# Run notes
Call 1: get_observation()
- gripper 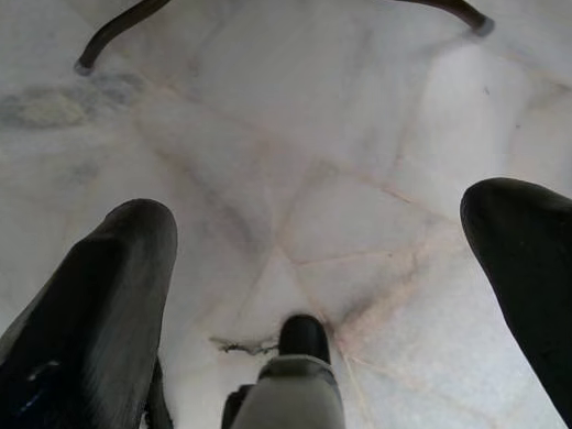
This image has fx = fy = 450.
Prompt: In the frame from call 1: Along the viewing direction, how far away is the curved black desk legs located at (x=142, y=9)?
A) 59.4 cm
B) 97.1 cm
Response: A)

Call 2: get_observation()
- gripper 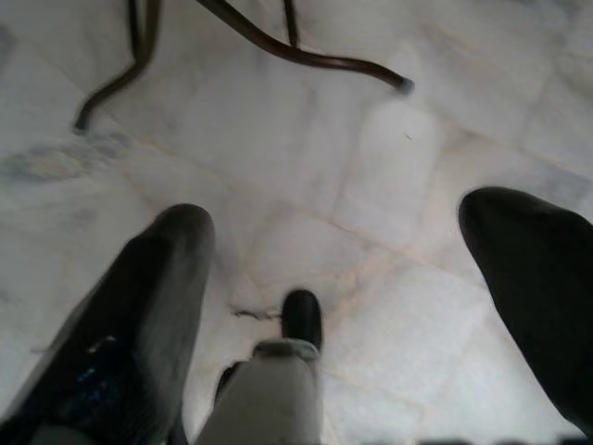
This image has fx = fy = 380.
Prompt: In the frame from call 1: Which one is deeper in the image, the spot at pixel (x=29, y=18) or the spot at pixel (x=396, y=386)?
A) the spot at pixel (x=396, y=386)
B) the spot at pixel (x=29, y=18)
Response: B)

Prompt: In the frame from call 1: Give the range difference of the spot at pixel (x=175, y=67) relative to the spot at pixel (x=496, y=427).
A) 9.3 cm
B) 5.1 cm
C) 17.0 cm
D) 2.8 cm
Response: A)

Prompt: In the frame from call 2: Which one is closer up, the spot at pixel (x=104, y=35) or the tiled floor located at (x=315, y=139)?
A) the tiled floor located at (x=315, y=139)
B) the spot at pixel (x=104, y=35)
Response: A)

